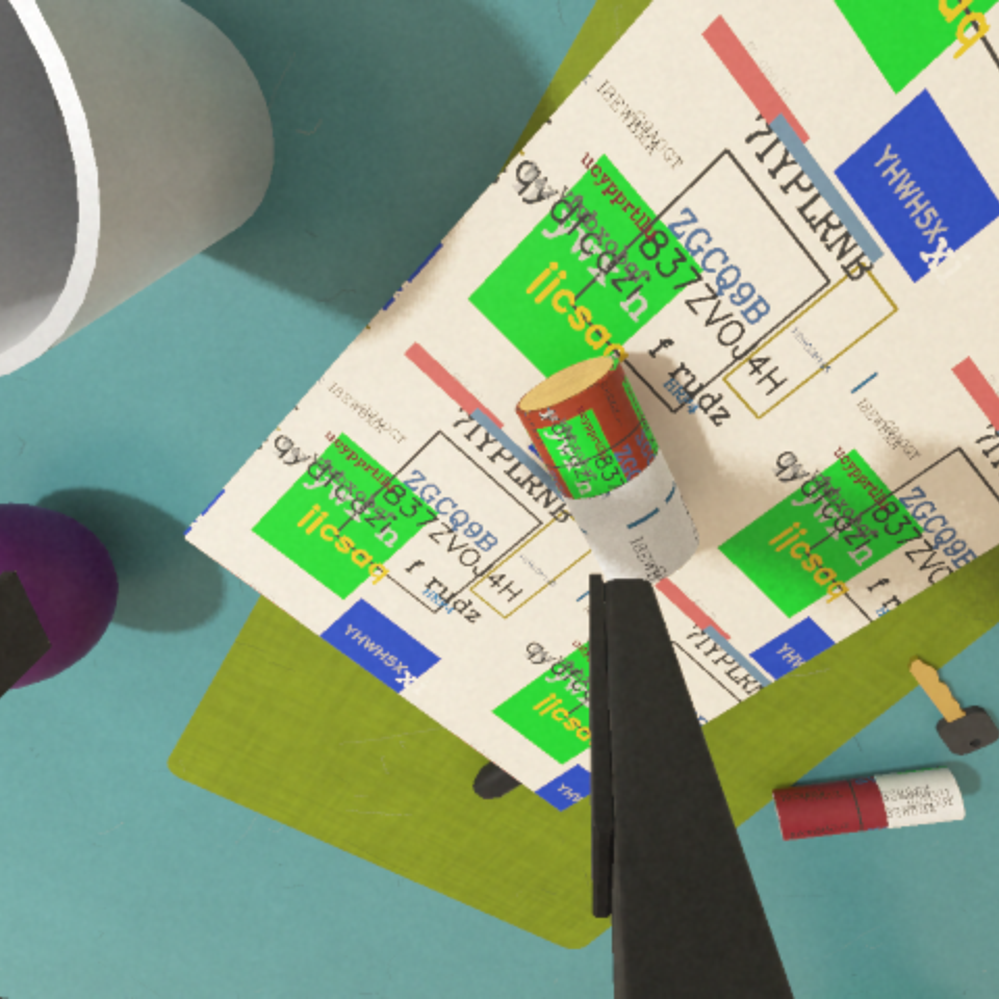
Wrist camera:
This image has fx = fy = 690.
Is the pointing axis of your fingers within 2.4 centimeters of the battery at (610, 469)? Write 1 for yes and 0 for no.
0

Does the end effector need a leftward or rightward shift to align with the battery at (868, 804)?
Right.

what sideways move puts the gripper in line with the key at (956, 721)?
Right 17.3 centimeters.

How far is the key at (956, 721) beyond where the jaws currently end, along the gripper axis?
10.5 centimeters.

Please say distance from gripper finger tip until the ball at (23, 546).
15.6 centimeters.

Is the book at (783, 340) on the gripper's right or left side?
Right.

